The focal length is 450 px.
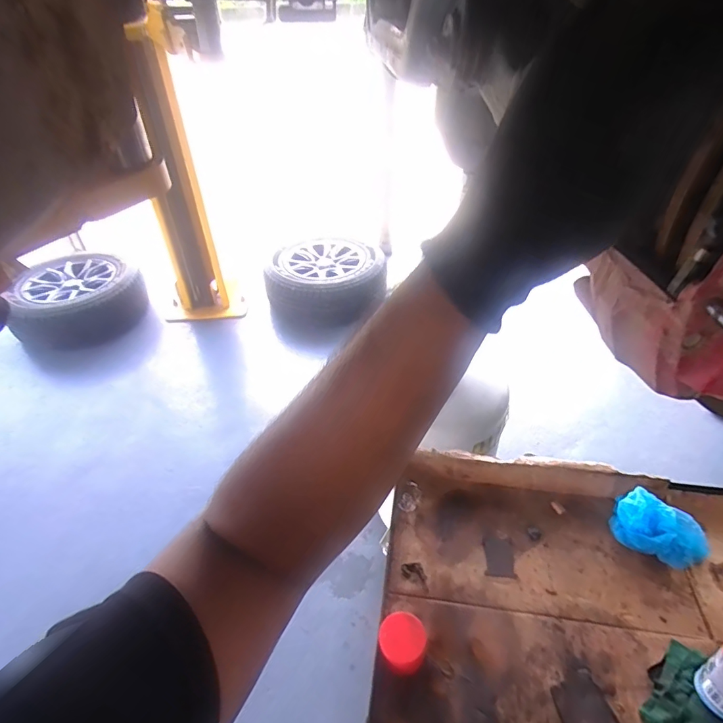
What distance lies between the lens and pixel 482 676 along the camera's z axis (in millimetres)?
627

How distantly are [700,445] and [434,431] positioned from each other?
1415 millimetres

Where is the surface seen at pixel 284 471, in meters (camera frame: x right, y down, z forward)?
(-0.044, 0.063, 0.257)

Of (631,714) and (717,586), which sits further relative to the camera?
(717,586)

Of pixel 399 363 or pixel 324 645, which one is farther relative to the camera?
pixel 324 645

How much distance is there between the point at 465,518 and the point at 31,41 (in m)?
0.811

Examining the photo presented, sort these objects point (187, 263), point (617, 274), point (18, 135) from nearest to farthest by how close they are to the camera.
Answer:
point (18, 135), point (617, 274), point (187, 263)

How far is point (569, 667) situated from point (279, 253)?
2.433 m

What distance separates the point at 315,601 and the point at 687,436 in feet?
5.468

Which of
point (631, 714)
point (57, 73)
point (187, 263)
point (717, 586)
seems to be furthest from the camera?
point (187, 263)

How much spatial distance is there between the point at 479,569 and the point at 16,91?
789mm

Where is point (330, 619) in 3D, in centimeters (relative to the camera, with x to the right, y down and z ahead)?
(-10.5, 86.4, 151.0)

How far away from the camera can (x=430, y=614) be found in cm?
69.0

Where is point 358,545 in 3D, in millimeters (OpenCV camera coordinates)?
(-11, 685, 1681)

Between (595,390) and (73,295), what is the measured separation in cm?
274.6

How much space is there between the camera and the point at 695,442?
1.894 meters

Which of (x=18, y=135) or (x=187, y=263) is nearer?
(x=18, y=135)

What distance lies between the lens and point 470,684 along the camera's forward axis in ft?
2.043

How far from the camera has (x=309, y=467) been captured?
0.249 metres

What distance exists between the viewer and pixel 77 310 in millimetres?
2501

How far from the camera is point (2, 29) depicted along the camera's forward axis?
0.159 metres

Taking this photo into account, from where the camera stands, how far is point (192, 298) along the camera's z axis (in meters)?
2.776

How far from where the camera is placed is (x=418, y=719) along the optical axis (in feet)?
1.943
